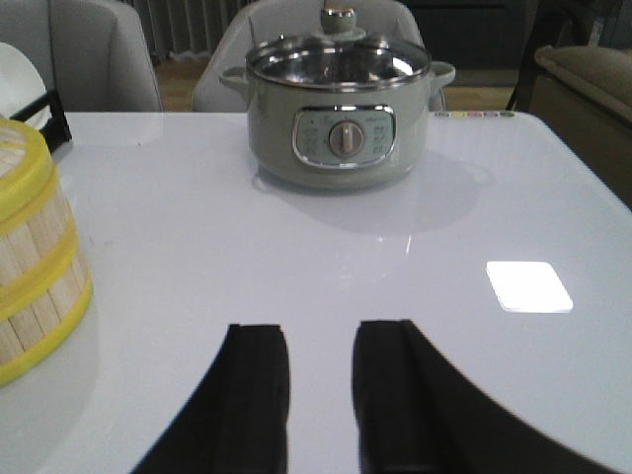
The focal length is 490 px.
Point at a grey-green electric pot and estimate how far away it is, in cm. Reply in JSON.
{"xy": [337, 101], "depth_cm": 54.1}
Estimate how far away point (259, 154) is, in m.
0.634
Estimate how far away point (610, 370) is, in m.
0.392
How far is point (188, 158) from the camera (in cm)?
72.1
